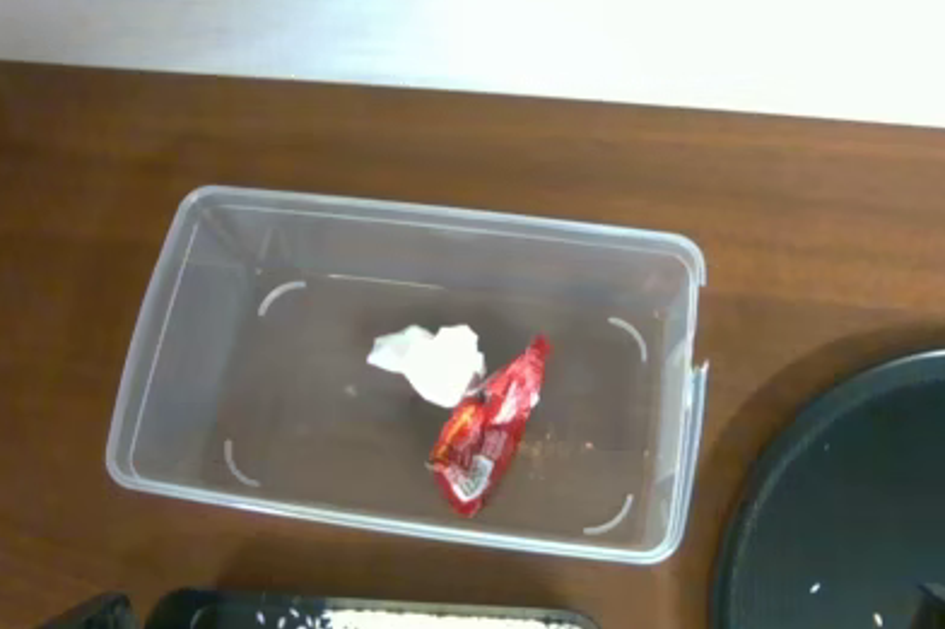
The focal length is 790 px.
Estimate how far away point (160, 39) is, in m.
0.59
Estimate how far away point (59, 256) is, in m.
0.58
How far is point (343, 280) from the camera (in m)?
0.56
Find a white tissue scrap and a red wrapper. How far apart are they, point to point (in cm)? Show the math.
White tissue scrap: at (437, 357), depth ≈ 49.8 cm
Red wrapper: at (468, 459), depth ≈ 48.8 cm
Offset across the image ≈ 6.6 cm
Depth offset = 49.8 - 48.8 = 1.0 cm
Total distance = √(offset across the image² + depth offset²) = √(6.6² + 1.0²) = 6.7 cm
